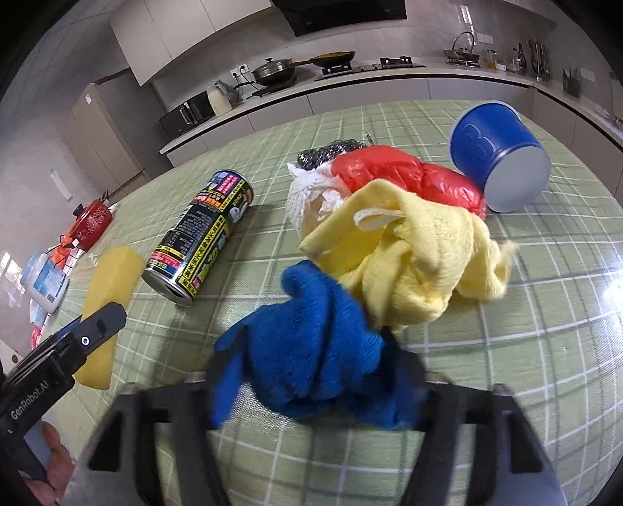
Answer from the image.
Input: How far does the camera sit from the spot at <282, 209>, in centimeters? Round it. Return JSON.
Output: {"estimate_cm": 23}
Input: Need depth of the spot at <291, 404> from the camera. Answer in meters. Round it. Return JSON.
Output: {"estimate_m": 0.10}
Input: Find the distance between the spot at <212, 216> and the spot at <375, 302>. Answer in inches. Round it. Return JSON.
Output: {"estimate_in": 6}
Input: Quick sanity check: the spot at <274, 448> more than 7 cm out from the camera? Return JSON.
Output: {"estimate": true}
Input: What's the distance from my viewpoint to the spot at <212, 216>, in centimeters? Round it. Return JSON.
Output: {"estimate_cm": 19}
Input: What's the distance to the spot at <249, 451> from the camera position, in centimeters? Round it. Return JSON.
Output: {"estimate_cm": 10}
